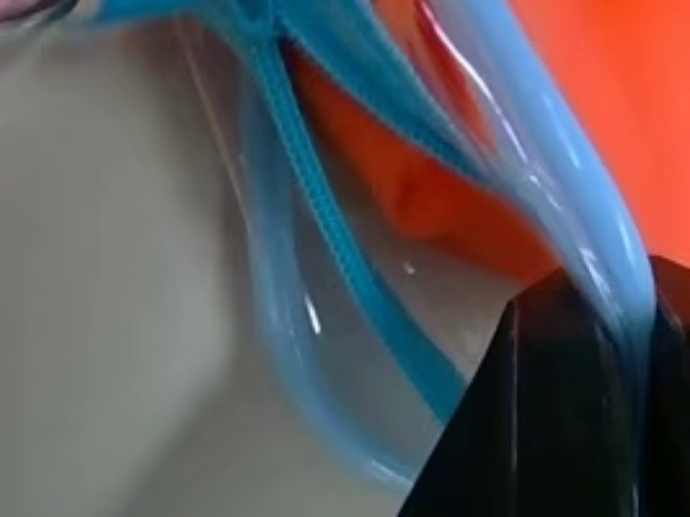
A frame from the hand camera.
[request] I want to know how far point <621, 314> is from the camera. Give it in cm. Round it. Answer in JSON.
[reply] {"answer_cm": 8}
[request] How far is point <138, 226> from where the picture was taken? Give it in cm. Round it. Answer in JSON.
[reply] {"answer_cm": 11}
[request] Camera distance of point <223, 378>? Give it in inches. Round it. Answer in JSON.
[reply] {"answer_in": 4}
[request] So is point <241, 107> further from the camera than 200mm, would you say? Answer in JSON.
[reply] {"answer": false}
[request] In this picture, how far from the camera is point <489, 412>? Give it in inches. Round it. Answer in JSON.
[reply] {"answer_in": 3}
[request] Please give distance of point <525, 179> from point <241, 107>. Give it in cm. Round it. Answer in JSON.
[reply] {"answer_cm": 4}
